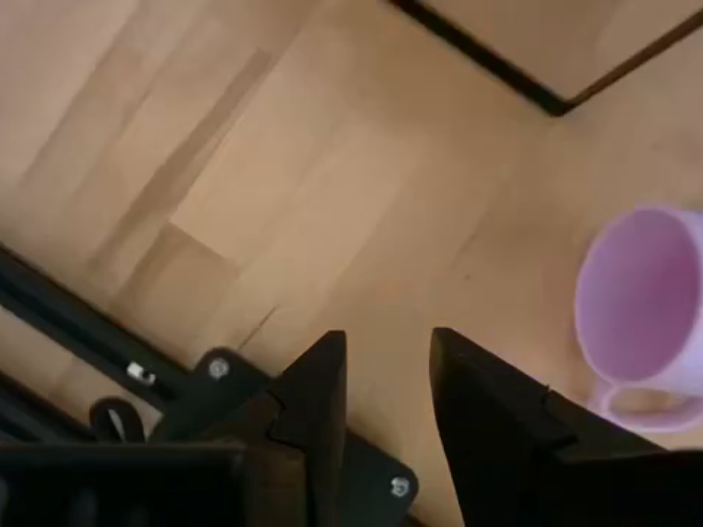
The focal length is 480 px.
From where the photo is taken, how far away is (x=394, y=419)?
258 millimetres

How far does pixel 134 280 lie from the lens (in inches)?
9.58

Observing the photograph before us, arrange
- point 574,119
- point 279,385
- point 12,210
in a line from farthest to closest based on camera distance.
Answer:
point 574,119, point 12,210, point 279,385

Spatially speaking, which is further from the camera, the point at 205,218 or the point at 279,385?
the point at 205,218

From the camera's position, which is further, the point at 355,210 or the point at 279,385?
the point at 355,210

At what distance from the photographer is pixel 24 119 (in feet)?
0.78

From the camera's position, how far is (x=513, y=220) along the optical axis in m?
0.27

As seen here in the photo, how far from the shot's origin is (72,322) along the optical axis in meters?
0.22

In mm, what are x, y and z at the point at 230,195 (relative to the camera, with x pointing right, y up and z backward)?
(-65, 36, -252)

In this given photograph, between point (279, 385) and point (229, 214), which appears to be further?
point (229, 214)

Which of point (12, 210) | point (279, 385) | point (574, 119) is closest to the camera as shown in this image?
point (279, 385)

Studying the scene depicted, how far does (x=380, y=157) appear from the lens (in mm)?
262

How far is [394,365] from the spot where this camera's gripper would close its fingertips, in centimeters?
15.5

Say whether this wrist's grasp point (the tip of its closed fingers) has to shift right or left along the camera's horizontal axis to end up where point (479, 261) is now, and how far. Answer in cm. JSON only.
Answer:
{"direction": "right", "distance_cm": 6.5}

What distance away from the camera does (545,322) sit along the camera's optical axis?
0.27 metres

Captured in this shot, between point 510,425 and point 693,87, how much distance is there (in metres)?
0.31

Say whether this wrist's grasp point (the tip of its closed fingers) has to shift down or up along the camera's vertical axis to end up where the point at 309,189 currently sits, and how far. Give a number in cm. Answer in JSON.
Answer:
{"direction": "up", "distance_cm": 6.0}

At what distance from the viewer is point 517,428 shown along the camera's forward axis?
6.4 cm

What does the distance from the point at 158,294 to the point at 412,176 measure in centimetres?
15.1

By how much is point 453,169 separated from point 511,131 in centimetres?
4.1

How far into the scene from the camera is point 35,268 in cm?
23.6

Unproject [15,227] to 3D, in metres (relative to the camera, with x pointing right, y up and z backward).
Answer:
(-0.173, 0.019, -0.236)

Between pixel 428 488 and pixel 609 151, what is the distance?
216 millimetres

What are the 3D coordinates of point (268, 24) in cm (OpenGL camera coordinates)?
(-4.5, 13.1, -25.7)

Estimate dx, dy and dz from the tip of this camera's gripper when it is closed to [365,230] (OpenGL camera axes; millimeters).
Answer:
(1, 38, -151)

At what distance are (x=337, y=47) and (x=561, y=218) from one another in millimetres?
158

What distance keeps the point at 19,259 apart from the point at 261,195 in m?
0.13
